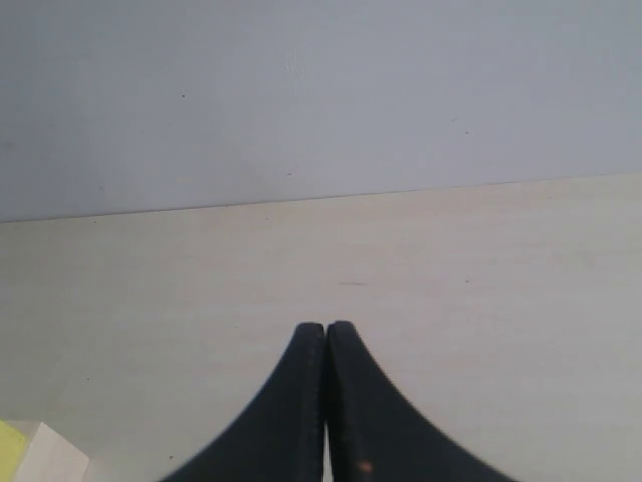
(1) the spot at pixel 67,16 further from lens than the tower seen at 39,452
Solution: yes
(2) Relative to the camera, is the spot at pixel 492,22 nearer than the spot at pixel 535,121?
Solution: yes
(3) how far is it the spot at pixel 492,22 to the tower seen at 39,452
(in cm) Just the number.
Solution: 53.3
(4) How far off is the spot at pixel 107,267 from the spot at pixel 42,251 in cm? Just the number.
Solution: 11.1
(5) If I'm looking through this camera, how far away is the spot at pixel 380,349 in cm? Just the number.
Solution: 47.5
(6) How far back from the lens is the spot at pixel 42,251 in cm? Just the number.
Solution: 65.4
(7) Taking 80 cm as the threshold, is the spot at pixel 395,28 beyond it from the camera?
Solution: no
